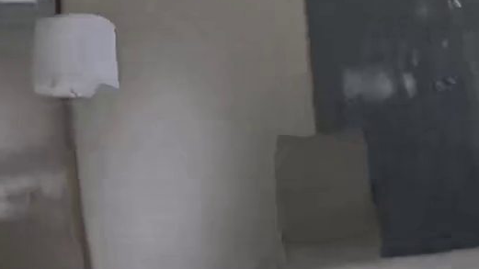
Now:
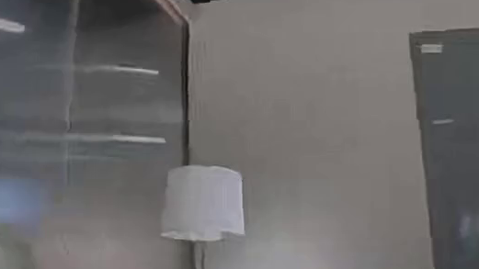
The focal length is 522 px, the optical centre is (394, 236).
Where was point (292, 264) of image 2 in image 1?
[168, 116]
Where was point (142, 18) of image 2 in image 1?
out of view
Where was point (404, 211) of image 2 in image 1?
[283, 59]
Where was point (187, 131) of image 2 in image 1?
out of view
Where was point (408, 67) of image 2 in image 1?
out of view
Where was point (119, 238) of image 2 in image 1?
out of view
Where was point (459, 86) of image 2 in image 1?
out of view
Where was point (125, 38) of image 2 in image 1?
out of view
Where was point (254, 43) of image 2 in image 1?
out of view
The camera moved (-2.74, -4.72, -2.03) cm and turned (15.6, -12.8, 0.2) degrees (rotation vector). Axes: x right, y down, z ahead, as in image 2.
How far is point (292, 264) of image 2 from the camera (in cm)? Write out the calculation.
In image 1: (168, 116)
Lens distortion: too large to triangulate
Depth ≈ 287.1 cm
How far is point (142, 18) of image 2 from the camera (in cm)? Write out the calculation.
In image 1: out of view, so can't triangulate
Depth ≈ 244.9 cm
